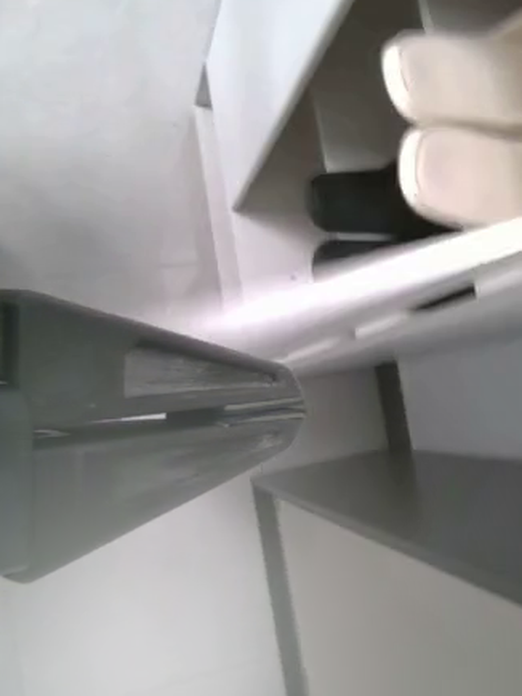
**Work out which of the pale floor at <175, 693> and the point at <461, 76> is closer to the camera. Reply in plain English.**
That would be the point at <461, 76>.

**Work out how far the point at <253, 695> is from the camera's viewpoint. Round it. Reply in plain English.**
Around 98 centimetres.

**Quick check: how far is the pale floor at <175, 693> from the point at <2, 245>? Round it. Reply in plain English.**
Looks like 92 centimetres.

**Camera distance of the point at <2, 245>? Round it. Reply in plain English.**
103 centimetres or so.

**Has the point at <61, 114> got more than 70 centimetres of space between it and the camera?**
Yep.

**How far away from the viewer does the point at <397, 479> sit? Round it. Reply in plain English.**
Around 76 centimetres.

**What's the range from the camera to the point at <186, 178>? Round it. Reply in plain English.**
Its depth is about 112 centimetres.

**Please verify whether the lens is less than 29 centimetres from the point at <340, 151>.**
Nope.

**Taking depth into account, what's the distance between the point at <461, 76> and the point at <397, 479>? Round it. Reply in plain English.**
The distance is about 53 centimetres.

